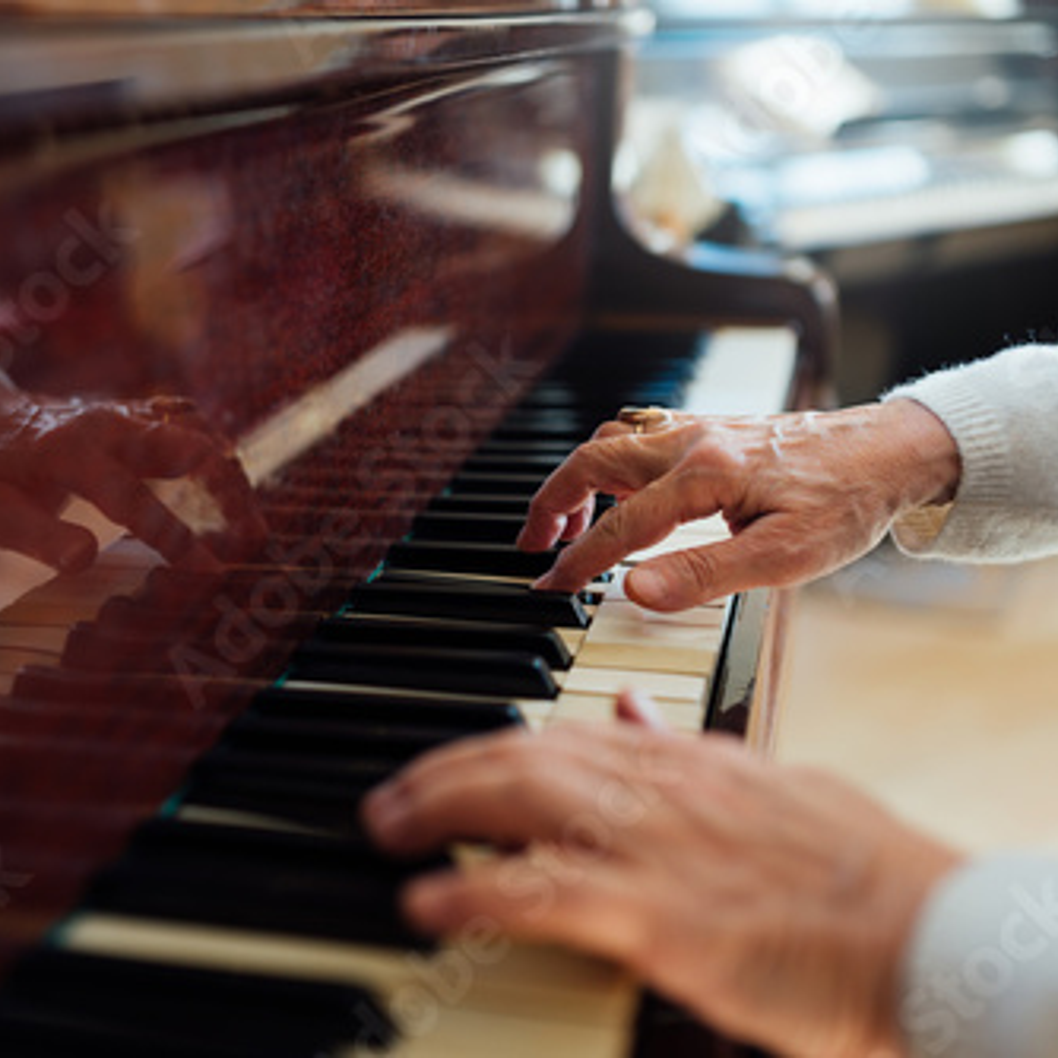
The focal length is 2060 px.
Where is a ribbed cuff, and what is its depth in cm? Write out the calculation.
Pixel: (977, 467)
Endpoints: (955, 552), (964, 369)
Size in the image = sqrt((964 - 955)^2 + (552 - 369)^2) = 183 px
True size: about 7.2 cm
Depth = focal length * true size / size in the image = 2060 * 7.2 / 183 = 81.0 cm
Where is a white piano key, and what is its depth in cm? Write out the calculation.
Pixel: (635, 682)
Endpoints: (568, 679), (704, 688)
Size in the image = sqrt((704 - 568)^2 + (688 - 679)^2) = 136 px
True size: about 4.5 cm
Depth = focal length * true size / size in the image = 2060 * 4.5 / 136 = 68.2 cm
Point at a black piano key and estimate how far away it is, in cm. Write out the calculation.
Pixel: (261, 882)
Endpoints: (102, 872), (435, 866)
Size in the image = sqrt((435 - 102)^2 + (872 - 866)^2) = 333 px
True size: about 9.1 cm
Depth = focal length * true size / size in the image = 2060 * 9.1 / 333 = 56.3 cm
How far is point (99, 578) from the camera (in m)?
0.584
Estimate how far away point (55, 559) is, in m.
0.571
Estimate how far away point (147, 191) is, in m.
0.581
